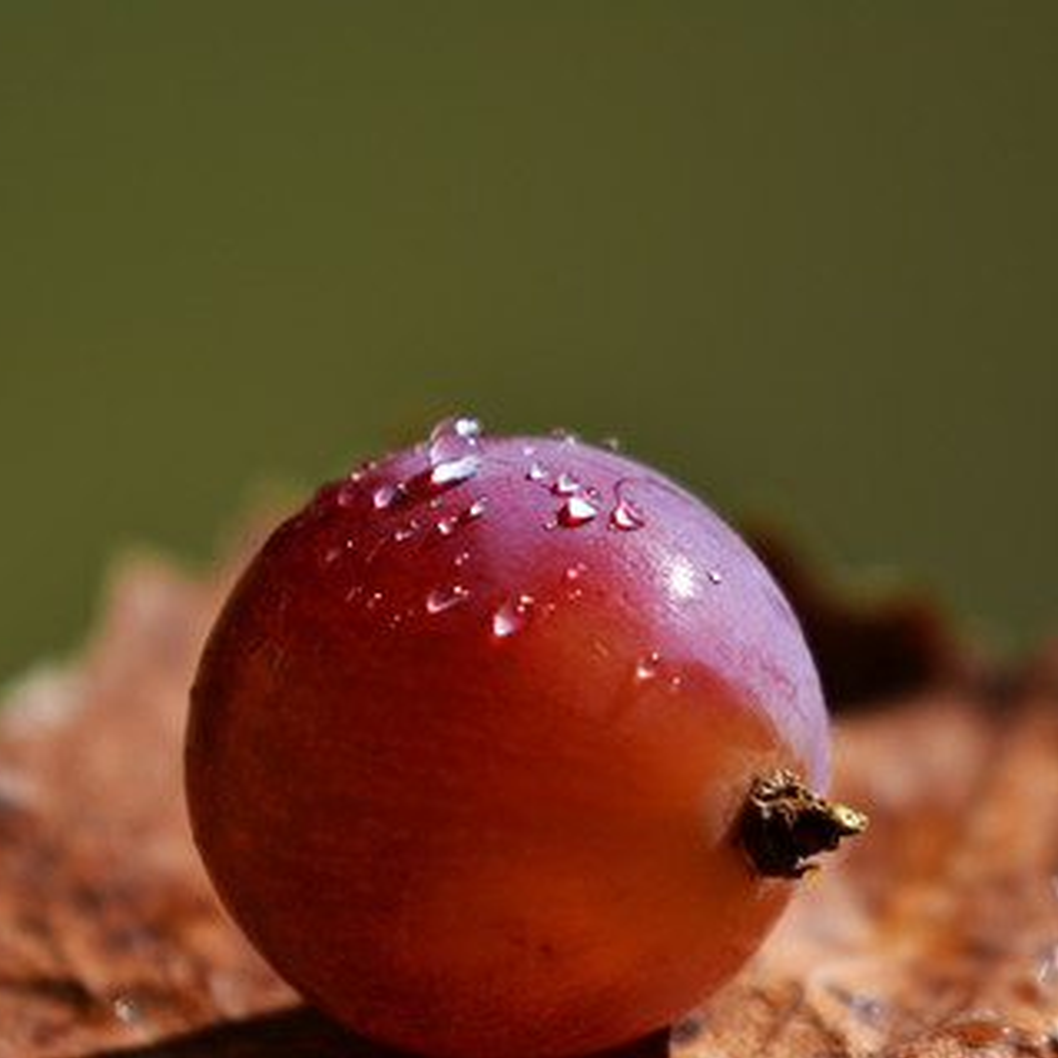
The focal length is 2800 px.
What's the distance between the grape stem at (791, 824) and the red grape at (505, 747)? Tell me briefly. Straight line: 0.3 inches.
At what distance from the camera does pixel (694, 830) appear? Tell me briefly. 3.1 inches, roughly.
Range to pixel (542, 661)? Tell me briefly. Close to 3.1 inches.
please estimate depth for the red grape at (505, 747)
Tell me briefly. Close to 3.1 inches.
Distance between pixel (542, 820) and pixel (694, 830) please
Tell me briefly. Somewhere around 0.2 inches.
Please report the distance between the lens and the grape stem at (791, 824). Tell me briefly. Maybe 3.1 inches.
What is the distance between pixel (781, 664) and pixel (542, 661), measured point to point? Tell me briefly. ~0.3 inches
